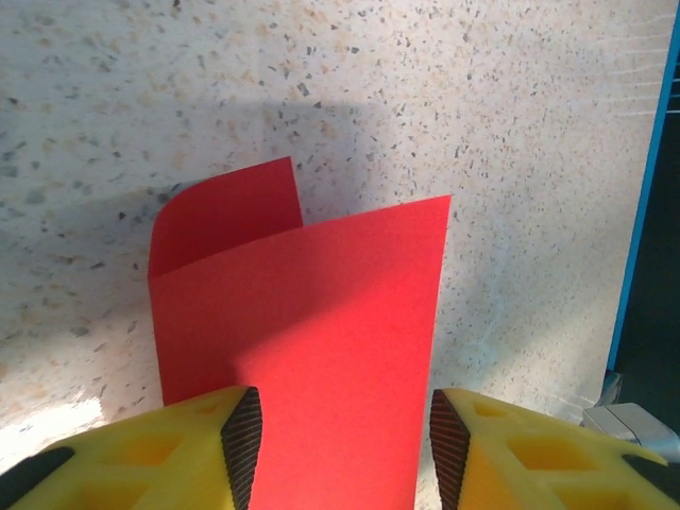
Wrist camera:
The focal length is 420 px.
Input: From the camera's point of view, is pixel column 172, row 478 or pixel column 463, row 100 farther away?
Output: I'd go with pixel column 463, row 100.
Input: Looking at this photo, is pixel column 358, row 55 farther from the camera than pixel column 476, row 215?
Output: No.
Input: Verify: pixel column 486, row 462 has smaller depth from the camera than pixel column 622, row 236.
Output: Yes.
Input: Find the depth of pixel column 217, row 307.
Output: 11.8 centimeters.
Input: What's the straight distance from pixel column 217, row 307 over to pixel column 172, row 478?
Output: Estimated: 6.4 centimeters.
